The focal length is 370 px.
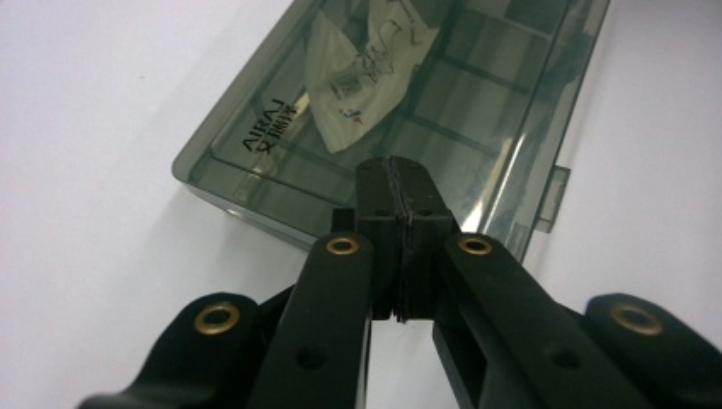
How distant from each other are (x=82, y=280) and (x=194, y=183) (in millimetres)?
85

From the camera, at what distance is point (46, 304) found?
171mm

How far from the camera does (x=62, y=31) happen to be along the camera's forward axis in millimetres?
224

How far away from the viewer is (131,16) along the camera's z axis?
0.755ft

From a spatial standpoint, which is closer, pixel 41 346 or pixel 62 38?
pixel 41 346

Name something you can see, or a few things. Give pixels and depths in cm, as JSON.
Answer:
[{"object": "box", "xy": [409, 109], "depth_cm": 21.3}, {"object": "packet", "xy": [361, 80], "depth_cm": 20.2}]

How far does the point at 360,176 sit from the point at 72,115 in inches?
7.58

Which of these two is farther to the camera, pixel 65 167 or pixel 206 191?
pixel 65 167

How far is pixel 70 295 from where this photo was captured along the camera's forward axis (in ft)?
0.57

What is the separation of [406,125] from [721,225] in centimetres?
17.8

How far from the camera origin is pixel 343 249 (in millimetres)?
81

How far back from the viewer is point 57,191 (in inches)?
7.49

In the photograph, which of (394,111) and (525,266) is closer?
(525,266)

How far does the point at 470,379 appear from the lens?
7.0 centimetres

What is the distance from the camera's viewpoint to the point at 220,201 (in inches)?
6.39

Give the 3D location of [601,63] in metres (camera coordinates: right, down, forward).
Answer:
(0.154, -0.090, 0.235)

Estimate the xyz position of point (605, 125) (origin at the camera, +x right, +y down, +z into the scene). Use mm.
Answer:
(145, -47, 219)

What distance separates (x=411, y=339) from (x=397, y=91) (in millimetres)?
130
